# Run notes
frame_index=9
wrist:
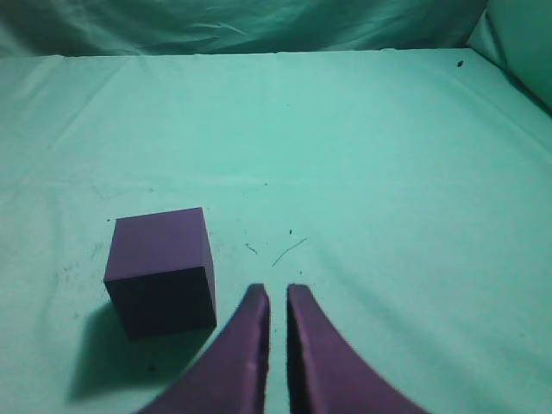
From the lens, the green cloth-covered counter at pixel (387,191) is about 373 millimetres away.
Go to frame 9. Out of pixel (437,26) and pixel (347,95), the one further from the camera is pixel (437,26).
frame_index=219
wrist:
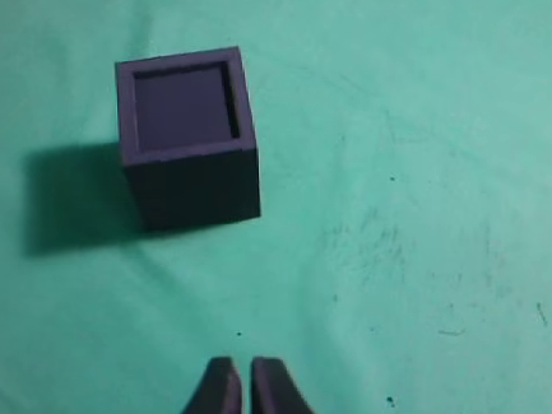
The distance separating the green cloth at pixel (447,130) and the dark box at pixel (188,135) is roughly 200 millimetres.
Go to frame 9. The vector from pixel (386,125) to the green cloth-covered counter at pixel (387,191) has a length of 120 millimetres.
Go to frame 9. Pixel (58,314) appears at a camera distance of 284 millimetres.
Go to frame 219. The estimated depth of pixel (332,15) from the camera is 527 millimetres.
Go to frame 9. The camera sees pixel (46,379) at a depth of 247 millimetres.
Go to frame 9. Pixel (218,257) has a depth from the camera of 319 millimetres.
